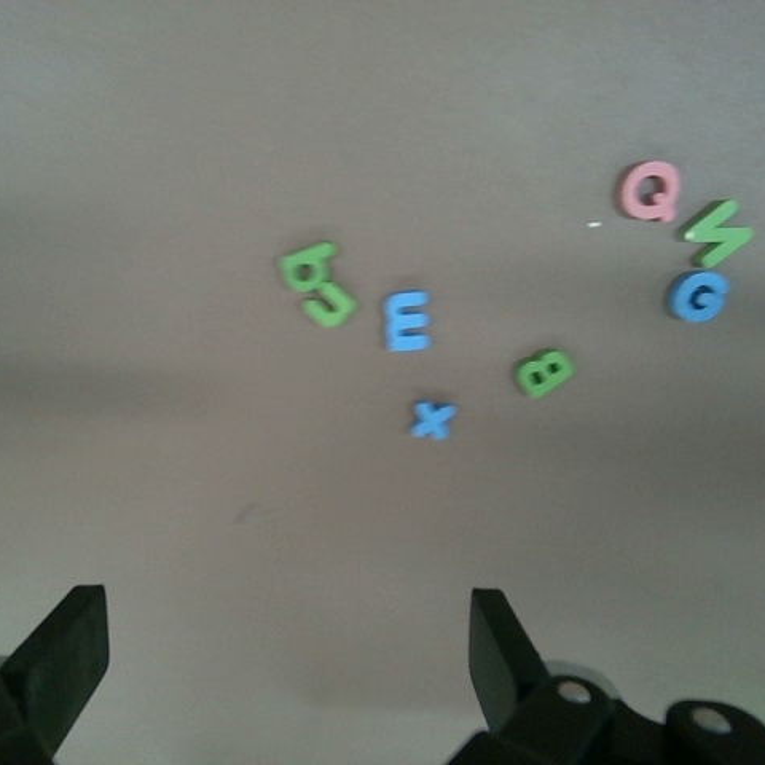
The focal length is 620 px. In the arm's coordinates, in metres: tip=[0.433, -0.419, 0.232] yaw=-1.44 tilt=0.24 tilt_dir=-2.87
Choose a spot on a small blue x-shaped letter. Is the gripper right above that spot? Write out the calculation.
Small blue x-shaped letter: pixel (434, 415)
Where the gripper would land: (296, 365)
Gap right in the picture ≈ 0.088 m
Gap up in the picture ≈ -0.036 m
Picture right, in the arm's axes = (cos(yaw), sin(yaw)) = (cos(-1.44), sin(-1.44)) = (0.130, -0.991)
Picture up, in the arm's axes = (-sin(yaw), cos(yaw)) = (0.991, 0.130)
Move = gap right × picture right + gap up × picture up = 0.088 × (0.130, -0.991) + (-0.036) × (0.991, 0.130) = (-0.024, -0.092) m
Target = tip + move = (0.433, -0.419) + (-0.024, -0.092) = (0.409, -0.511) m
Distance to move = √((-0.024)² + (-0.092)²) = 0.095 m
Lined up (within 0.02 m)? 0.095 ≥ 0.02, so no
